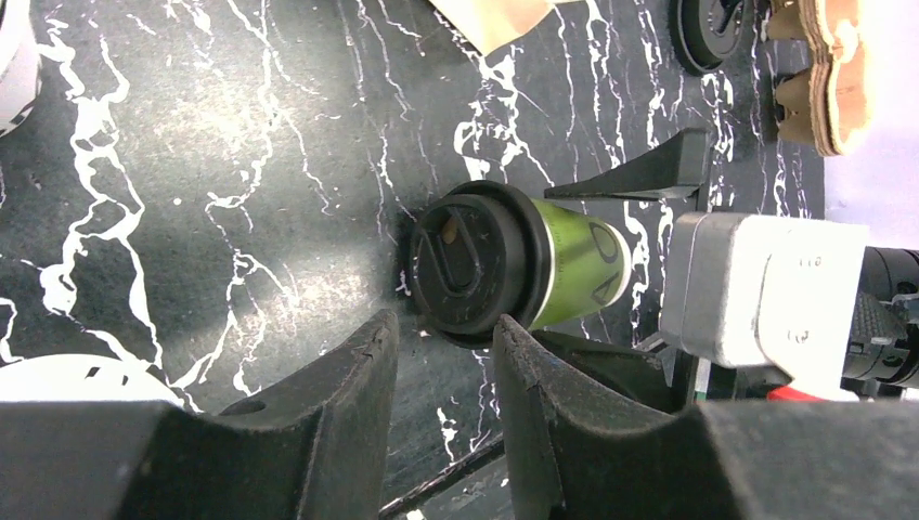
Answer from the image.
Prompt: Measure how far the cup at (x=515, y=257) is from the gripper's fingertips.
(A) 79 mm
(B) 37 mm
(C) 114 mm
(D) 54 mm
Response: A

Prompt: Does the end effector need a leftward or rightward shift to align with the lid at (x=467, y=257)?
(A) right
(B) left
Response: A

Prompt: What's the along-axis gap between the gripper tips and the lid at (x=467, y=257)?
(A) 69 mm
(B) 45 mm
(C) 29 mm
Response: A

